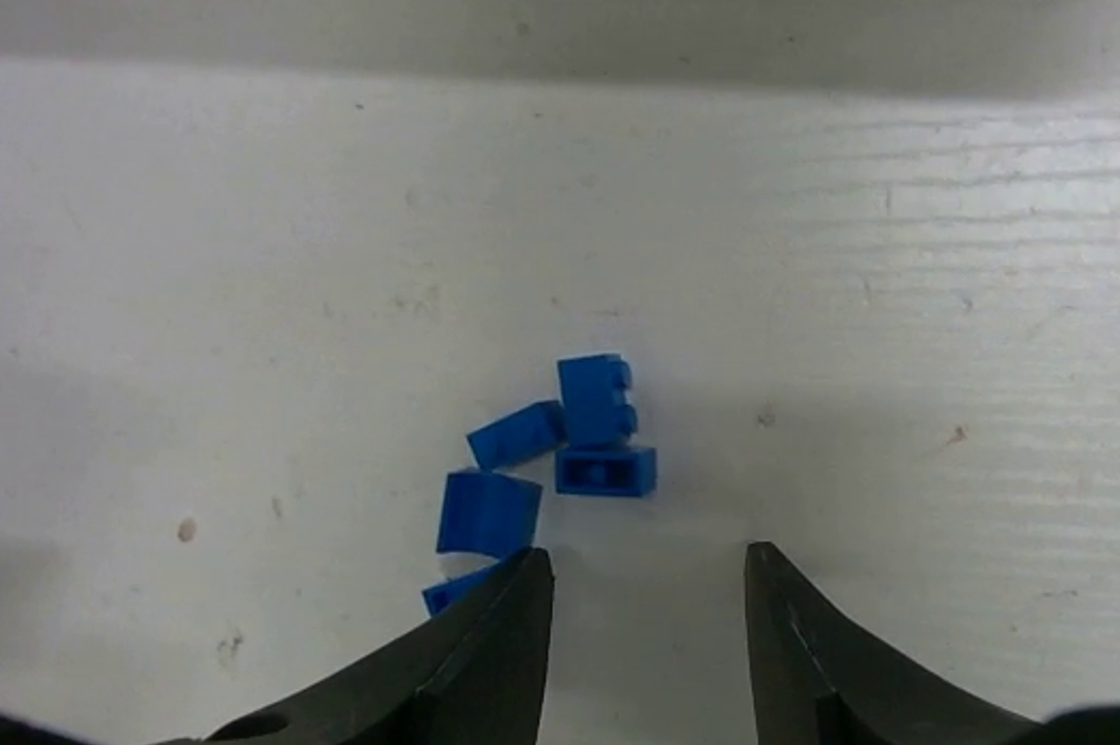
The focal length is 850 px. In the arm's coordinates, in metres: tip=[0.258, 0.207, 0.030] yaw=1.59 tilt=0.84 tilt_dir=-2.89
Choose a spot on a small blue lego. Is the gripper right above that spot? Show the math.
Small blue lego: at (613, 469)
Going straight down, the gripper lands at: (660, 554)
Error right in the image ≈ -0.006 m
Error up in the image ≈ 0.016 m
Image right, in the arm's axes = (cos(yaw), sin(yaw)) = (cos(1.59), sin(1.59)) = (-0.019, 1.000)
Image up, in the arm's axes = (-sin(yaw), cos(yaw)) = (-1.000, -0.019)
Move = error right × image right + error up × image up = -0.006 × (-0.019, 1.000) + 0.016 × (-1.000, -0.019) = (-0.016, -0.006) m
New position = tip + move = (0.258, 0.207) + (-0.016, -0.006) = (0.242, 0.201) m
Length of the move = √((-0.016)² + (-0.006)²) = 0.017 m
Lined up (within 0.02 m)? 0.017 < 0.02, so yes
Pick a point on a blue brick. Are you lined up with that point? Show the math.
Blue brick: at (594, 382)
Going straight down, the gripper lands at: (660, 554)
Error right in the image ≈ -0.009 m
Error up in the image ≈ 0.032 m
Image right, in the arm's axes = (cos(yaw), sin(yaw)) = (cos(1.59), sin(1.59)) = (-0.019, 1.000)
Image up, in the arm's axes = (-sin(yaw), cos(yaw)) = (-1.000, -0.019)
Move = error right × image right + error up × image up = -0.009 × (-0.019, 1.000) + 0.032 × (-1.000, -0.019) = (-0.032, -0.010) m
New position = tip + move = (0.258, 0.207) + (-0.032, -0.010) = (0.226, 0.197) m
Length of the move = √((-0.032)² + (-0.010)²) = 0.034 m
Lined up (within 0.02 m)? 0.034 ≥ 0.02, so no
